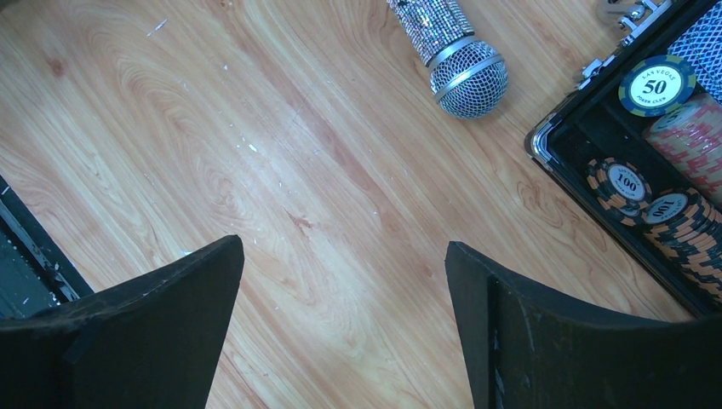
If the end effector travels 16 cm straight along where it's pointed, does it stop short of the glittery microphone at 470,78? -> No
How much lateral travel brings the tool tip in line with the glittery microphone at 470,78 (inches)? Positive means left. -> -3.0
